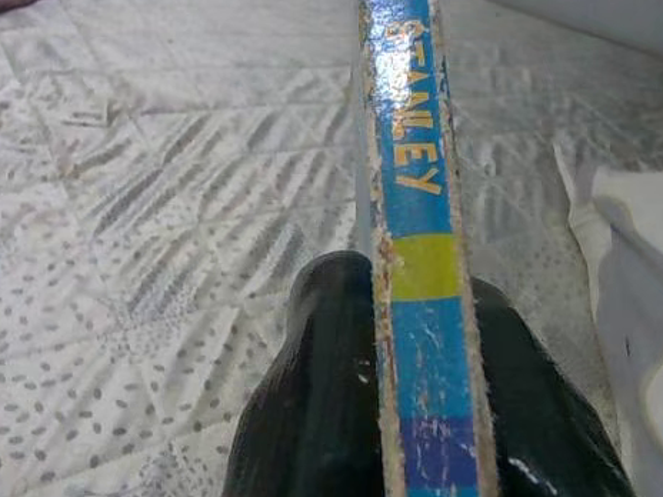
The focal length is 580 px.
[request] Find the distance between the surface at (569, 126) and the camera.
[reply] 91 cm
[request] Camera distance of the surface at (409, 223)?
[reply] 7 cm
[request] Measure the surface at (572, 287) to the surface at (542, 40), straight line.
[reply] 73 cm
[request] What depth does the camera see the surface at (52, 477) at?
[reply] 37 cm
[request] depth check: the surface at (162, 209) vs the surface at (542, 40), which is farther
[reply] The surface at (542, 40)
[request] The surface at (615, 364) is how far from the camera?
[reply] 52 cm
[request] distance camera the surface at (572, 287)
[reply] 63 cm
